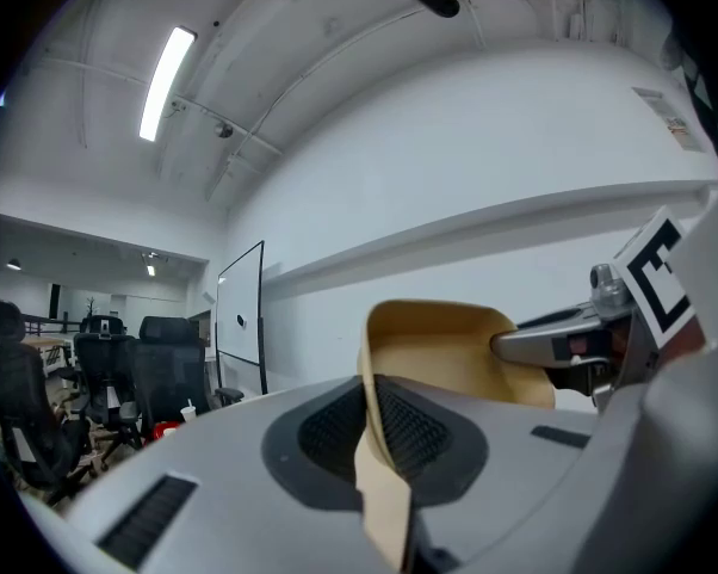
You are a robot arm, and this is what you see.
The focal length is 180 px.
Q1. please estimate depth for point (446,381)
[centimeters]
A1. 13.9

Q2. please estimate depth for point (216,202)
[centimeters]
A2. 246.6

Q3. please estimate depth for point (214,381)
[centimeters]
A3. 202.7

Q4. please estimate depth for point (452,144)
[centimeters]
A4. 73.5

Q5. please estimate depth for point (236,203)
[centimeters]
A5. 253.4

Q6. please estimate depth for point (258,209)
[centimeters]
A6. 188.8

